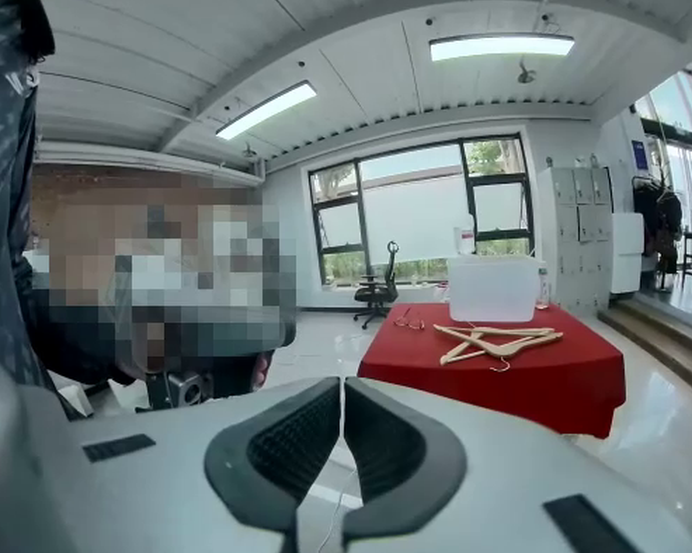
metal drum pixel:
not in view
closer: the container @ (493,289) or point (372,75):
container @ (493,289)
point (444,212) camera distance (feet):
11
